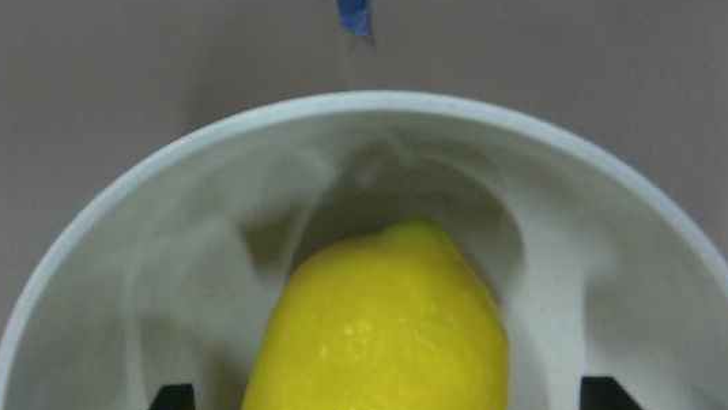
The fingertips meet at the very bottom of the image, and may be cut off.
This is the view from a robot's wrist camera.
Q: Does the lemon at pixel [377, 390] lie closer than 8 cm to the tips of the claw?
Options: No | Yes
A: Yes
